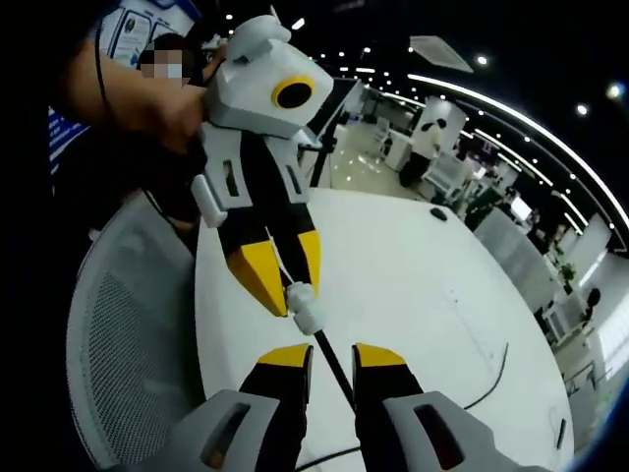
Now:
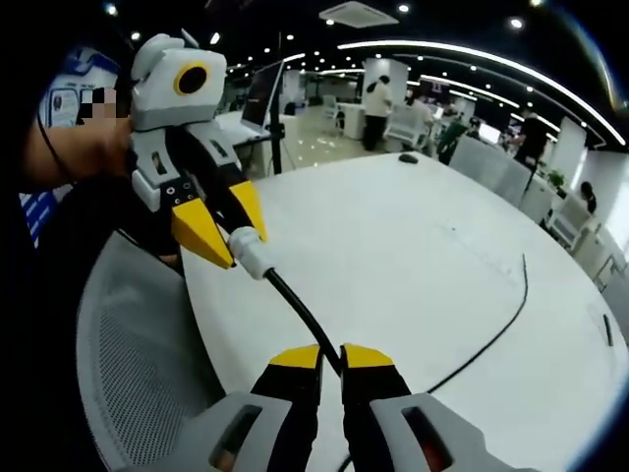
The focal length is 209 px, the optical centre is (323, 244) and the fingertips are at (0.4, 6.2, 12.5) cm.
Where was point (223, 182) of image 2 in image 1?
[293, 226]
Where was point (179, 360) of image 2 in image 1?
[167, 337]
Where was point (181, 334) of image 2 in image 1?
[175, 312]
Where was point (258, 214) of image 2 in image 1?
[317, 269]
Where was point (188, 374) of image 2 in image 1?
[172, 354]
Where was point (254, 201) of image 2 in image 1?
[316, 253]
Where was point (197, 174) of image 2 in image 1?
[266, 202]
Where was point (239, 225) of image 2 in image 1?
[299, 279]
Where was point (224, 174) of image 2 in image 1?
[295, 216]
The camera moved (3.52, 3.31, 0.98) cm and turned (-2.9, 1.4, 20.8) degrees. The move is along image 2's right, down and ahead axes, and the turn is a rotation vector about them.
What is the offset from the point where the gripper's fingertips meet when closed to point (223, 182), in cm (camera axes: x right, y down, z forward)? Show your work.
Same point in image 1: (293, 226)
Lens distortion: too large to triangulate
Depth ≈ 13.2 cm
Right of the camera ≈ -7.2 cm
Down from the camera ≈ -4.4 cm
Offset = (right, down, depth) - fingertips = (-7.2, -4.4, 13.2) - (0.4, 6.2, 12.5) = (-7.6, -10.6, 0.7) cm
Between the fingers? no
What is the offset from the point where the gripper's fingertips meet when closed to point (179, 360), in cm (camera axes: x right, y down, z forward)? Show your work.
Same point in image 1: (167, 337)
Lens distortion: too large to triangulate
Depth ≈ 20.1 cm
Right of the camera ≈ -19.8 cm
Down from the camera ≈ 15.8 cm
Offset = (right, down, depth) - fingertips = (-19.8, 15.8, 20.1) - (0.4, 6.2, 12.5) = (-20.2, 9.6, 7.6) cm
Between the fingers? no
